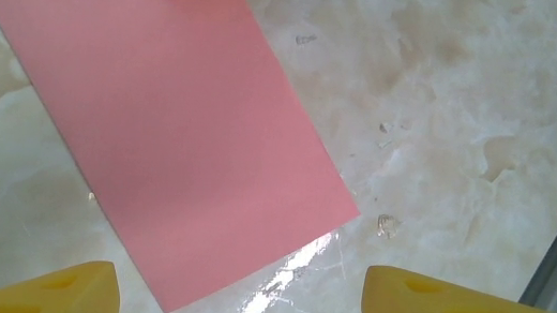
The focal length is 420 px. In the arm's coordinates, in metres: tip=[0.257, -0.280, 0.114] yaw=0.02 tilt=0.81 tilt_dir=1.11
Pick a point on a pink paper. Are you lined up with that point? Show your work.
Pink paper: pixel (189, 134)
Spot straight below the gripper: (138, 258)
Offset right in the image ~ 0.019 m
Offset up in the image ~ 0.057 m
Image right, in the arm's axes = (cos(yaw), sin(yaw)) = (cos(0.02), sin(0.02)) = (1.000, 0.020)
Image up, in the arm's axes = (-sin(yaw), cos(yaw)) = (-0.020, 1.000)
Move = offset right * image right + offset up * image up = 0.019 * (1.000, 0.020) + 0.057 * (-0.020, 1.000) = (0.018, 0.057) m
New position = tip + move = (0.257, -0.280) + (0.018, 0.057) = (0.275, -0.223) m
Length of the move = sqrt(0.018**2 + 0.057**2) = 0.060 m
Lined up (within 0.02 m)? 0.060 >= 0.02, so no
